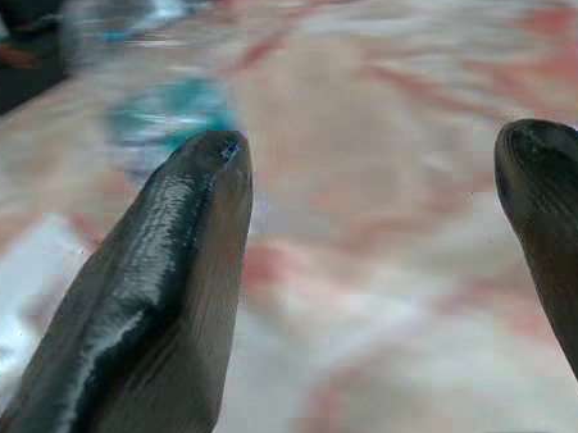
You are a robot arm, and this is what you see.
[request] Is the spot at pixel (245, 73) more distant from the camera than 17 cm?
[reply] yes
[request] How far back from the lens is the spot at pixel (356, 46)?
[reply] 39.1 cm
[request] Please tell me the depth of the spot at pixel (203, 423) as seen from the camera.
[reply] 7.1 cm
[request] How much distance separates the camera from the spot at pixel (365, 296)?
[reply] 19.8 cm
[request] The spot at pixel (353, 142) is how far from the camera?
[reply] 28.4 cm
[request] Would you say the spot at pixel (350, 209) or the spot at pixel (240, 212) is farther from the camera?
[reply] the spot at pixel (350, 209)
